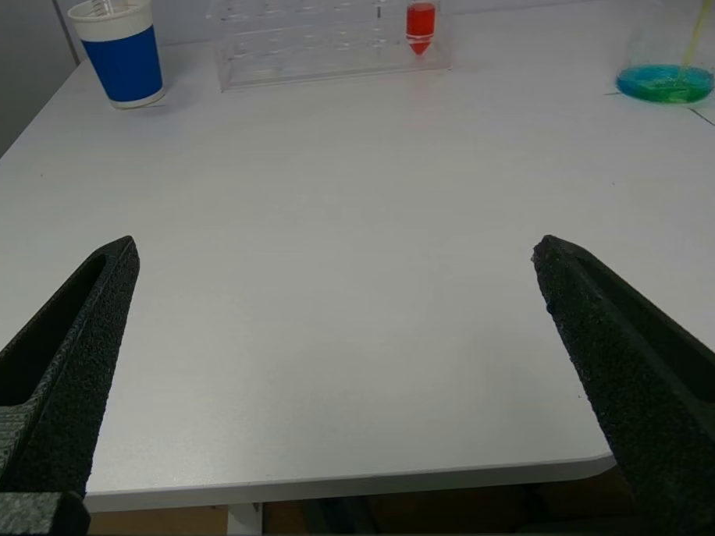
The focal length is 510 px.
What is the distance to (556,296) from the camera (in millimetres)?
118

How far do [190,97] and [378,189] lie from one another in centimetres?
26.7

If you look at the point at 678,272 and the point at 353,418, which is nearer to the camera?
the point at 353,418

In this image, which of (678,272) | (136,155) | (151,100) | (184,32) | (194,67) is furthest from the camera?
(184,32)

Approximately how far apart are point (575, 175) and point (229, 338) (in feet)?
0.887

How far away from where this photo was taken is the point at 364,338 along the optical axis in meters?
0.276

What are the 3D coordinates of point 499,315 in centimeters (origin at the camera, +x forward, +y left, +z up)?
(28.5, -7.6, -2.6)

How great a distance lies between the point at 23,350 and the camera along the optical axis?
77mm

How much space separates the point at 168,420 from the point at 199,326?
0.059 m

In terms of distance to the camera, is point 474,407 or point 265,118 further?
point 265,118

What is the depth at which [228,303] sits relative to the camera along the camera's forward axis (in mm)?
295

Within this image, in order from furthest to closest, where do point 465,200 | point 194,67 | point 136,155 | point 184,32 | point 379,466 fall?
point 184,32, point 194,67, point 136,155, point 465,200, point 379,466

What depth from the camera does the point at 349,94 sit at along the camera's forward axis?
49.8 cm

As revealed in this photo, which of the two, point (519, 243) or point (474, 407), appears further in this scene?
point (519, 243)

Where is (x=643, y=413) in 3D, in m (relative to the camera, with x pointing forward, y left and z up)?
(0.086, -0.045, -0.023)

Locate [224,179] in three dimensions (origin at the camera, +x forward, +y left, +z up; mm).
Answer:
(395, 108, 72)

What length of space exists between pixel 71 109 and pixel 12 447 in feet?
1.818

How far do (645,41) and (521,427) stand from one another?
0.375 meters

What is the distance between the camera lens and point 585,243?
325mm

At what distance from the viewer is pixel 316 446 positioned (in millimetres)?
231

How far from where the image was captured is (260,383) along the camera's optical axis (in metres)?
0.255

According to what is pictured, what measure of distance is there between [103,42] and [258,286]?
0.320 meters

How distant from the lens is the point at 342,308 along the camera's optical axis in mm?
291
